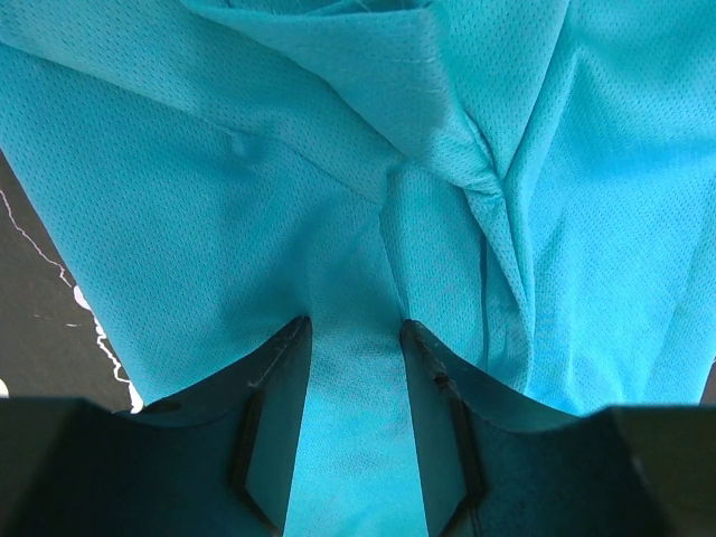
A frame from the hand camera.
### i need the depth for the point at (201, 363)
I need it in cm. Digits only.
14.5

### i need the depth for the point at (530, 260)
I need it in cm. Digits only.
14.1

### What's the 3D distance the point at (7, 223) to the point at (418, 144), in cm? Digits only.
11.7

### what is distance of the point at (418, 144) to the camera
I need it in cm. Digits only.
11.7

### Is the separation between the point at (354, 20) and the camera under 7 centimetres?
No.

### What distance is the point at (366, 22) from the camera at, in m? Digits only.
0.097

